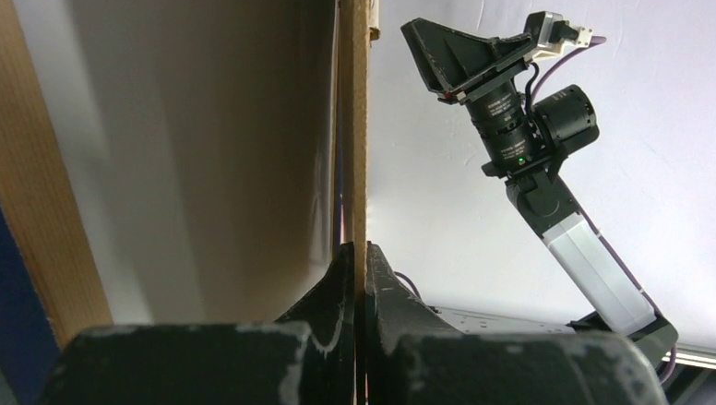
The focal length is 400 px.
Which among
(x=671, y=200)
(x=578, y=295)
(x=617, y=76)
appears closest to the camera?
(x=617, y=76)

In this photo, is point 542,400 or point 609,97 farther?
point 609,97

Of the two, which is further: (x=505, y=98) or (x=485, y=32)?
(x=485, y=32)

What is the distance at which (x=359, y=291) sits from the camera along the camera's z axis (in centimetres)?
9.7

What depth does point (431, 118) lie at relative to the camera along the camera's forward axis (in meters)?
0.700

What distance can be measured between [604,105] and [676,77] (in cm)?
10.3

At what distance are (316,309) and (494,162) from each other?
0.439m

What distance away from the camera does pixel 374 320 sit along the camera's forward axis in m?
0.081

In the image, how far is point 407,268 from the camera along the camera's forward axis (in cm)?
89.8

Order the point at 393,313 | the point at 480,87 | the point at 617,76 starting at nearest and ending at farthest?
the point at 393,313 < the point at 480,87 < the point at 617,76

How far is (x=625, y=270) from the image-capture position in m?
0.476

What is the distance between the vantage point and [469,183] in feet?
2.484

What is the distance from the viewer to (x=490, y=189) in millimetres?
755

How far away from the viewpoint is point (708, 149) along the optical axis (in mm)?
644

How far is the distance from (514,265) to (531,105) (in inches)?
18.39

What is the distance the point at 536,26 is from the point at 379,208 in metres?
0.468

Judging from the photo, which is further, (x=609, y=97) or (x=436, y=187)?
(x=436, y=187)

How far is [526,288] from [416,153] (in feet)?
1.300

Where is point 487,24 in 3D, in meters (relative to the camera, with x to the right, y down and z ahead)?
(0.199, -0.274, 0.607)

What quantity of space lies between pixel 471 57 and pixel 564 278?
2.010 feet

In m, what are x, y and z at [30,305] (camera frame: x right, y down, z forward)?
(-0.072, 0.023, 0.089)

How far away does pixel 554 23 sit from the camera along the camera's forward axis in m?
0.434

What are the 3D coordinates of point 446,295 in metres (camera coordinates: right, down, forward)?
(0.202, 0.214, 0.912)
